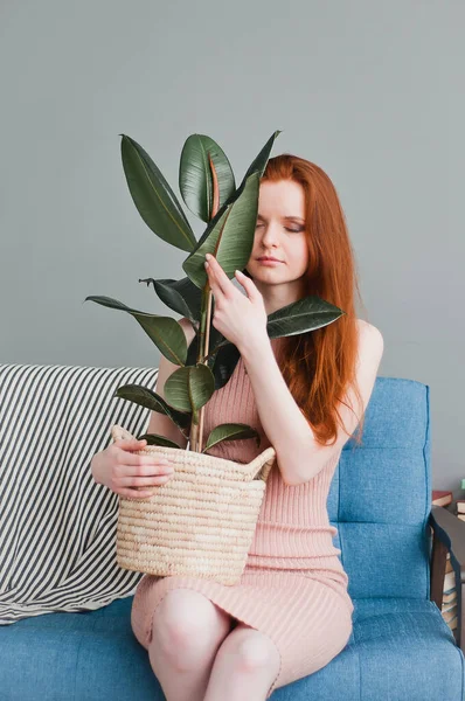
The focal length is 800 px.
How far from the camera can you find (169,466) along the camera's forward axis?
131cm

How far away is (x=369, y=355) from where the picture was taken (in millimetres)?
1638

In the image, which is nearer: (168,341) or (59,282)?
(168,341)

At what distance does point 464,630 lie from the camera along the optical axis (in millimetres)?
1480

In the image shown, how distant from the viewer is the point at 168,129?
8.20 ft

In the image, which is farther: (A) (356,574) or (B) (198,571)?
(A) (356,574)

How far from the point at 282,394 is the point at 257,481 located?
158 mm

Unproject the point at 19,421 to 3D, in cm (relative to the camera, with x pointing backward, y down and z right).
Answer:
(-210, 19, -56)

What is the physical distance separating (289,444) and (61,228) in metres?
1.40

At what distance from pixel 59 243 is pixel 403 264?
1077mm

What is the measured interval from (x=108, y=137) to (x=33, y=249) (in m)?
0.43

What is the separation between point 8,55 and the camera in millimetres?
2568

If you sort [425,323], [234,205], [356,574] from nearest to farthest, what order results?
[234,205]
[356,574]
[425,323]

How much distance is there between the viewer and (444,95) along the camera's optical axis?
2.37 m

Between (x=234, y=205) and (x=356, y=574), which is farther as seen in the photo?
(x=356, y=574)

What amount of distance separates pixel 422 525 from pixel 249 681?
0.83 meters

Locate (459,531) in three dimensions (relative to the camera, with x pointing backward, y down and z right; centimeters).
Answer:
(-173, 39, 49)

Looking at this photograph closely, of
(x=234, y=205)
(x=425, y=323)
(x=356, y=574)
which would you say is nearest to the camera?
(x=234, y=205)

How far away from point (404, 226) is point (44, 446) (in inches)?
47.8

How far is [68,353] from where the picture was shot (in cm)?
256

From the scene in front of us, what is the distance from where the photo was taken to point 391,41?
2.38 m

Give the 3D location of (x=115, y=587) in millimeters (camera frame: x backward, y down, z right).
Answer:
(-1890, 558, -277)

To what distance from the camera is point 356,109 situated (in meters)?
2.40
